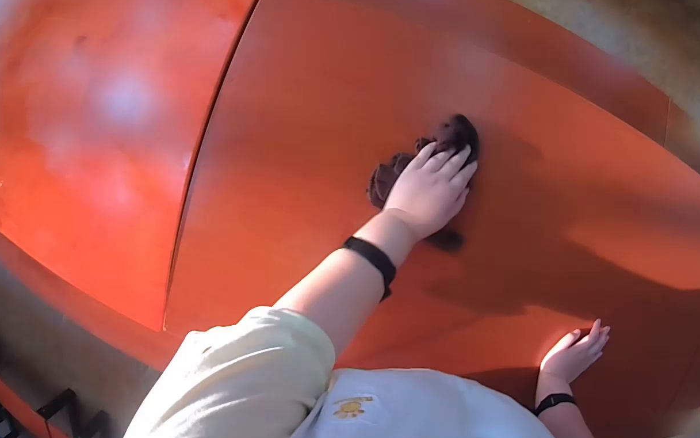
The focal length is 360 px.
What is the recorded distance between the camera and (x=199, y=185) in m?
0.505

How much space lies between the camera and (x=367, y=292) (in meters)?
0.385

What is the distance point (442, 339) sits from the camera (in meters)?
0.518

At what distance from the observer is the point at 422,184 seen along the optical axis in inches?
17.81

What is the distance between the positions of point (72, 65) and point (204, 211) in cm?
43.7

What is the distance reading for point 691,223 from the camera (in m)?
0.492

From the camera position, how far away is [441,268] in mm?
501

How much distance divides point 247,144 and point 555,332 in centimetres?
59.2

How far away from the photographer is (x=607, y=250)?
49.5 centimetres

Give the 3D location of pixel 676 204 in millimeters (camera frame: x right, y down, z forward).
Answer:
(650, -18, 482)

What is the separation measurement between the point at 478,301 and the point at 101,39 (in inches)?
31.89

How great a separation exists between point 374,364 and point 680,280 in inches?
26.87

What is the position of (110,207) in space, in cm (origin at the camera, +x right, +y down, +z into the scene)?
(-41.3, -1.3, 50.7)

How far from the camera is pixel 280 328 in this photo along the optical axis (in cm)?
30.1

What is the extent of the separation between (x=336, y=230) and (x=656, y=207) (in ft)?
1.957

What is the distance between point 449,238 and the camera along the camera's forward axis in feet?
1.620

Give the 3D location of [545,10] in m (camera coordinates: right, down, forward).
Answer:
(0.829, -0.896, 1.162)
